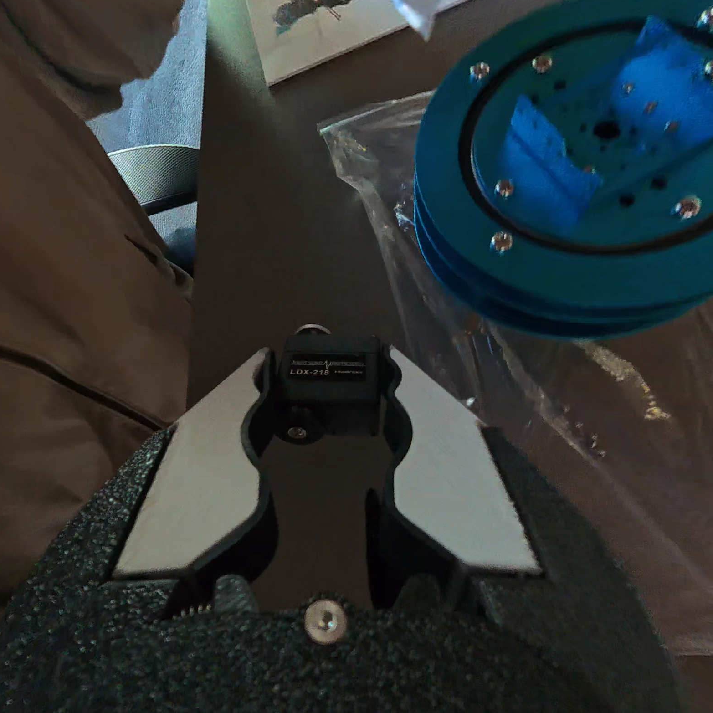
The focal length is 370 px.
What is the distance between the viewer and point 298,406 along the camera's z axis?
5.17 inches

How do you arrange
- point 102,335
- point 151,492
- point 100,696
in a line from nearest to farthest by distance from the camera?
1. point 100,696
2. point 151,492
3. point 102,335

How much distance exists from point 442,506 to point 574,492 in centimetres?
12.5

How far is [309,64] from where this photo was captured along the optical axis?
27.1 cm

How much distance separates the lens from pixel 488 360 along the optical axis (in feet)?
0.617

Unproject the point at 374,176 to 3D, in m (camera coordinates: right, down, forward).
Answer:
(0.009, -0.107, 0.235)

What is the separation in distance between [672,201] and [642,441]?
0.326 feet

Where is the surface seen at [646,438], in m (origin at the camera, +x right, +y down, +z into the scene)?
(0.125, 0.037, 0.167)

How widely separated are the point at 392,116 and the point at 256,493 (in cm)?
24.9

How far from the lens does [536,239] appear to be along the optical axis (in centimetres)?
12.5

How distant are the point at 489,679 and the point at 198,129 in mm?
1672

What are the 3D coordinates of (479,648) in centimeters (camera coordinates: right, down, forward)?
(1.6, 3.9, 4.7)

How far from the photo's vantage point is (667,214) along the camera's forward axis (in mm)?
120

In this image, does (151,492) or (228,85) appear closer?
(151,492)

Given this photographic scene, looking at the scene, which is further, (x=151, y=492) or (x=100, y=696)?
(x=151, y=492)

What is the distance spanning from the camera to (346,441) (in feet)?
0.614

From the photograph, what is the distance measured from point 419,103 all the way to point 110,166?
0.254 metres

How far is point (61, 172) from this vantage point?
262mm

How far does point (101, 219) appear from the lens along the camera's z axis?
11.10 inches

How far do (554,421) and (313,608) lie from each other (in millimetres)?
157

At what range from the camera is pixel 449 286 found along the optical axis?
6.14 inches

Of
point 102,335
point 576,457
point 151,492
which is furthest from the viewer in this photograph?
point 102,335
